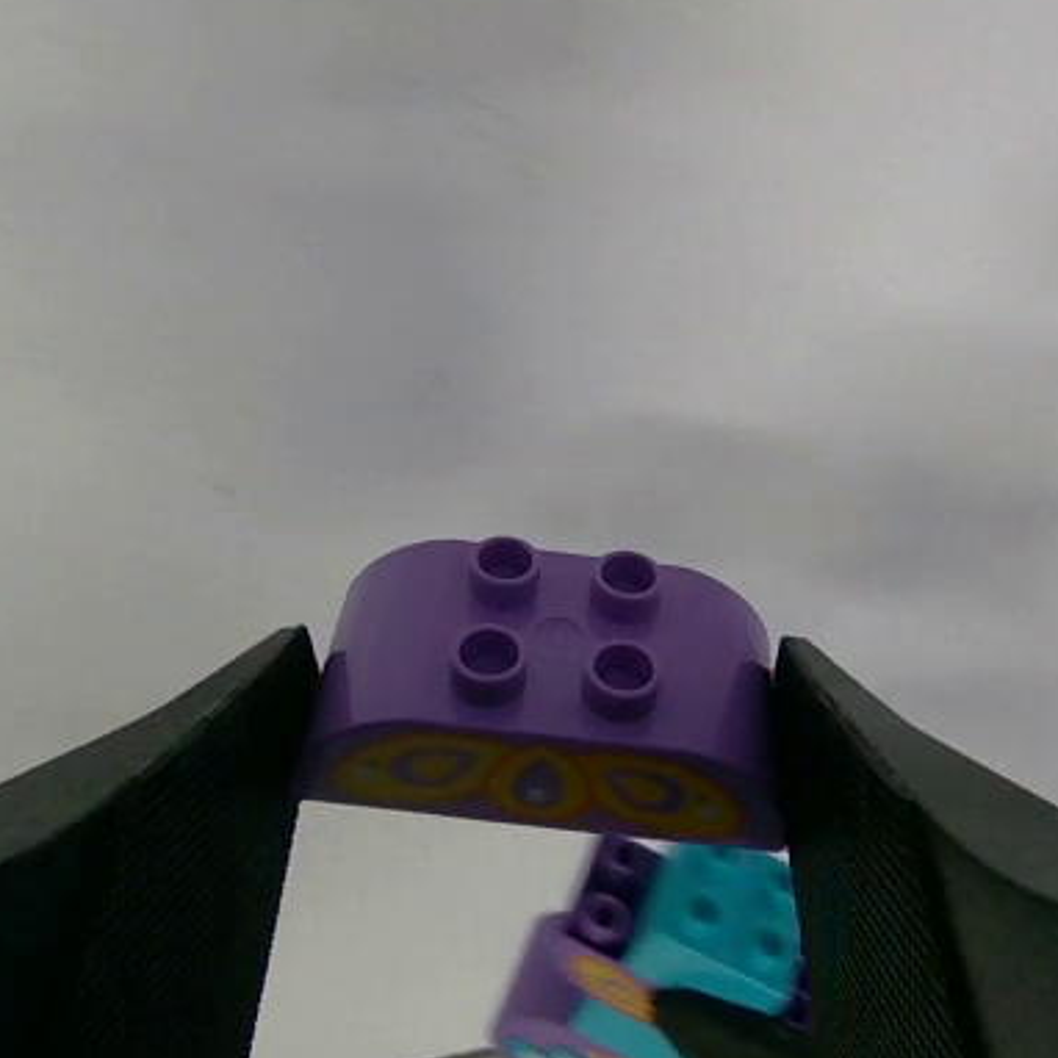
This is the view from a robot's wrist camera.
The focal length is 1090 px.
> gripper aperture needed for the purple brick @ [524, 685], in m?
0.034
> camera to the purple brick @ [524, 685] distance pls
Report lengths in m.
0.126
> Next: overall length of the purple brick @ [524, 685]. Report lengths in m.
0.054
